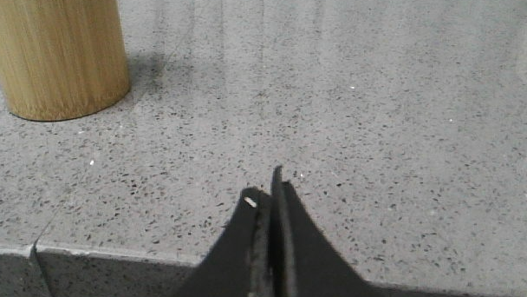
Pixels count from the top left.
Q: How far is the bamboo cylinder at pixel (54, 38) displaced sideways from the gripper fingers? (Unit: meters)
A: 0.122 m left
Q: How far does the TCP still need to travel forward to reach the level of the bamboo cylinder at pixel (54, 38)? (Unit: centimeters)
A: 14.4 cm
